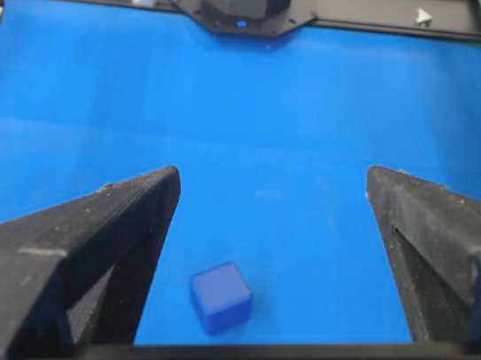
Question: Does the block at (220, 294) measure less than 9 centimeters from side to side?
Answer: Yes

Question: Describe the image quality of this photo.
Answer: The photo is evenly lit but rather soft and low in detail.

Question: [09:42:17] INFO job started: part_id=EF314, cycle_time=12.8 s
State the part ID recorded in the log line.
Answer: EF314

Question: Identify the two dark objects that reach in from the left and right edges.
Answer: They are the fingers of the gripper.

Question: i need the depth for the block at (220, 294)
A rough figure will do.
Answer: 45 centimeters

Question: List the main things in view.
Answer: Dark gripper fingers, a blue block, a blue surface, and a metallic bar with a black fixture

